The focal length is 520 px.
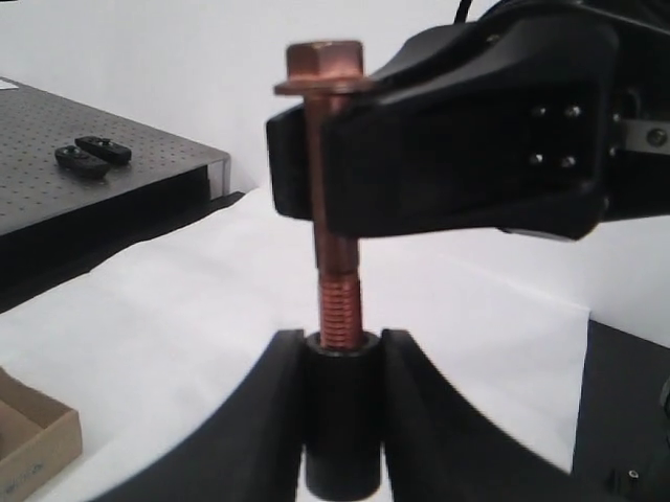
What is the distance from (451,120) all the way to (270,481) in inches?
3.07

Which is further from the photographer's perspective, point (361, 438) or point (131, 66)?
point (131, 66)

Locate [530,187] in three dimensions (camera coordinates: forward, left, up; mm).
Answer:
(125, -47, 10)

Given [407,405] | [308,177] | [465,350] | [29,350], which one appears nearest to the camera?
[407,405]

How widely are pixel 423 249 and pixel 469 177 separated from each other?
2.333 feet

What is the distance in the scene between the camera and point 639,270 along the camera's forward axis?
680 millimetres

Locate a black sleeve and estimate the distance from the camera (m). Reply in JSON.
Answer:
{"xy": [339, 430], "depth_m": 0.106}

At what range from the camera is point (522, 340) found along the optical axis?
2.147 ft

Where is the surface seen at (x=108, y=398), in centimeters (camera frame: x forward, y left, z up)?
(48.7, 21.2, -15.9)

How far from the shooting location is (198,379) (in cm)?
52.3

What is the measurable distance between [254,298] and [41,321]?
23.4cm

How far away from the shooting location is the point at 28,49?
3.549 ft

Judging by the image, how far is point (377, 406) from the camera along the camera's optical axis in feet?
0.358

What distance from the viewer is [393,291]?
0.710m

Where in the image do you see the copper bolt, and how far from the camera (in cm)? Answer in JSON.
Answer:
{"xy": [337, 245], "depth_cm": 10.5}

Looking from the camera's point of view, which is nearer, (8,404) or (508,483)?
(508,483)

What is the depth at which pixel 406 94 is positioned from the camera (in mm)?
106

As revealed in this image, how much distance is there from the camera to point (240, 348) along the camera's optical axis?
0.570m
